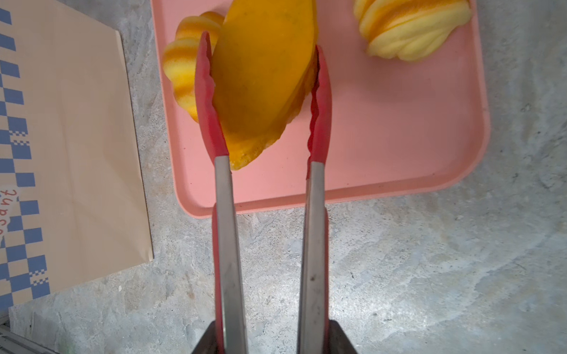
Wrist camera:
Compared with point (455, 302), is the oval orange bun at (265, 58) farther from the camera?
No
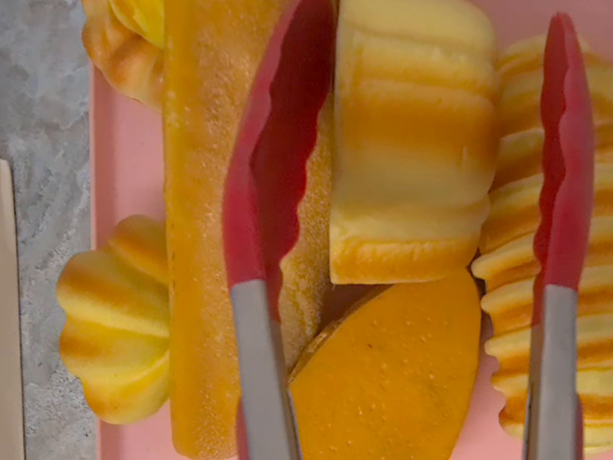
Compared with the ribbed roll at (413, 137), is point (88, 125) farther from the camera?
Yes
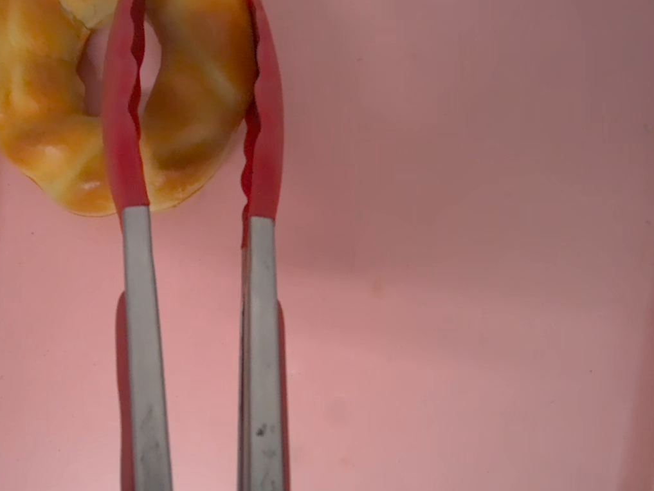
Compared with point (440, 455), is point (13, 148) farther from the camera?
No
